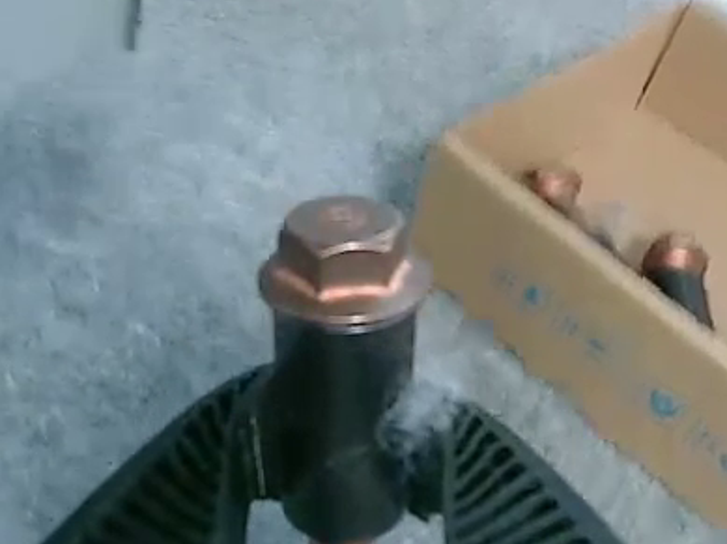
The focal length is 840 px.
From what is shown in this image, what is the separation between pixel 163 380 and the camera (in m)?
0.23

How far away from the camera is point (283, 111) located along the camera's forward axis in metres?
0.31

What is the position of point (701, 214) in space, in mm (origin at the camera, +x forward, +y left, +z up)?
(305, -124, 21)

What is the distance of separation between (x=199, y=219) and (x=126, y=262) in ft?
0.09

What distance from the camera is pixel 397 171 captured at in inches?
11.77

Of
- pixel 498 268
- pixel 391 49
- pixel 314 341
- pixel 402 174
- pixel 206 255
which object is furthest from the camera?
pixel 391 49

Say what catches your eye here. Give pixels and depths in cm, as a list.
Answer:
- sleeved bolt (344, 322): 9.5 cm

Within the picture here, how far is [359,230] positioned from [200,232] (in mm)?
177

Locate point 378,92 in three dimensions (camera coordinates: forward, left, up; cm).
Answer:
(32.7, -0.6, 7.0)

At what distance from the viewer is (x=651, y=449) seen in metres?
0.23

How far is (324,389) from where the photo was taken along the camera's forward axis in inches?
3.92

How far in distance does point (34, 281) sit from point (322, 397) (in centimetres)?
17.0

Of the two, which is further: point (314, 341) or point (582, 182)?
point (582, 182)

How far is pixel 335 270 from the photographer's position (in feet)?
0.31

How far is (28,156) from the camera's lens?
0.28m

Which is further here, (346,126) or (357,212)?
(346,126)

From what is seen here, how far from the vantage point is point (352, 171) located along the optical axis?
0.29 metres

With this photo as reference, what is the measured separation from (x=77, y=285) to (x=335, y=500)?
0.16m
